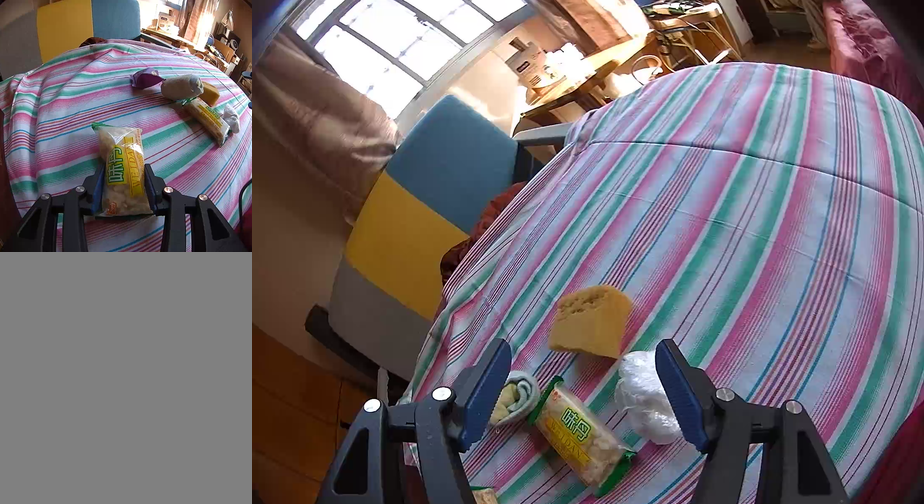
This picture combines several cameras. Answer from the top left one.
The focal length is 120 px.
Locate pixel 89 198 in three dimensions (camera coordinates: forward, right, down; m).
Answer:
(0.065, -0.025, 0.047)

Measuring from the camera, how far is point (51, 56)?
0.592 metres

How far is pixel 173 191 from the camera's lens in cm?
6.9

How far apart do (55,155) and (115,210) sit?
0.094 m

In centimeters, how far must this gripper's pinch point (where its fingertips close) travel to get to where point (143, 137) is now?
5.0

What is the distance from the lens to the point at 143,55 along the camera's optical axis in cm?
34.8

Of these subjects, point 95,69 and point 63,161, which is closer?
point 63,161

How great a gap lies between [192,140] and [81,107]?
0.179 m

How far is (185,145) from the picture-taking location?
6.10 inches

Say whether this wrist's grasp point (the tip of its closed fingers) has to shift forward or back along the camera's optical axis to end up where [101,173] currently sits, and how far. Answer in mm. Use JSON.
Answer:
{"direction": "back", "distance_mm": 33}

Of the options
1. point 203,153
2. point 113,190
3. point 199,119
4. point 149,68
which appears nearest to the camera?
point 113,190

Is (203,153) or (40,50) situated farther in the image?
(40,50)

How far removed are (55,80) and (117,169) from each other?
242mm

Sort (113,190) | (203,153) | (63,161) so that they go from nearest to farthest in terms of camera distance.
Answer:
(113,190), (63,161), (203,153)

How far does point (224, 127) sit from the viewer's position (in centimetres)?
16.3

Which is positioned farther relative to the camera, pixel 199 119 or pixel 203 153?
pixel 199 119

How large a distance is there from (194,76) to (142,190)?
18.6 cm

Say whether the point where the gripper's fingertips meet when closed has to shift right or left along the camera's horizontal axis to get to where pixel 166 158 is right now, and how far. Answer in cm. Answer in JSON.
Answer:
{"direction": "right", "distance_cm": 5.3}

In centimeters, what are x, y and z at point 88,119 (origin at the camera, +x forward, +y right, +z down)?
(16.2, -5.3, -0.9)

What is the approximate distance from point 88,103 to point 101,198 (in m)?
0.143

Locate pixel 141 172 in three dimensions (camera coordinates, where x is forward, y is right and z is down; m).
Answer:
(0.098, 0.014, 0.041)

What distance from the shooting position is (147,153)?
0.141 meters

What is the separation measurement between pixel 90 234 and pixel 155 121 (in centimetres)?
16.9

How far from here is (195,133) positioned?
171mm

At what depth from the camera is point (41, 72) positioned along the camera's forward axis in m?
0.246

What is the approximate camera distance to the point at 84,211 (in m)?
0.057

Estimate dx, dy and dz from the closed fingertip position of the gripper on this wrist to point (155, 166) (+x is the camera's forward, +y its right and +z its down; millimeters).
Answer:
(4, 38, 2)
